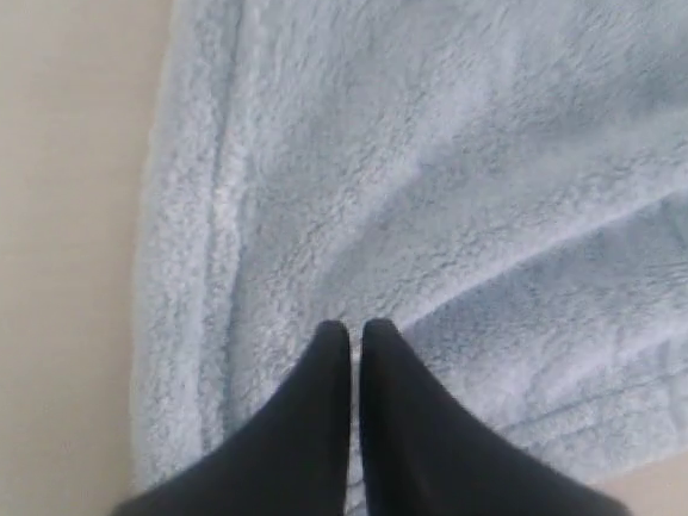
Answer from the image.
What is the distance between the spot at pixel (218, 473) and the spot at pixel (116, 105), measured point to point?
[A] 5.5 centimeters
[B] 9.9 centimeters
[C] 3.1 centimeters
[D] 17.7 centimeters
B
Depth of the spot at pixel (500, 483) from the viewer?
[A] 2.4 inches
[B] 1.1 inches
A
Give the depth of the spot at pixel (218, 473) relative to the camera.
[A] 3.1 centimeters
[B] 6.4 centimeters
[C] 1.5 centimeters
B
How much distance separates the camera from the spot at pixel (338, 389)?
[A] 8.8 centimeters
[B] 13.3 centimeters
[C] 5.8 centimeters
A
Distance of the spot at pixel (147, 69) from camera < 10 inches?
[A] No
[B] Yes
B
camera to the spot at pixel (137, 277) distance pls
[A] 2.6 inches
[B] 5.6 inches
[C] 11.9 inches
B
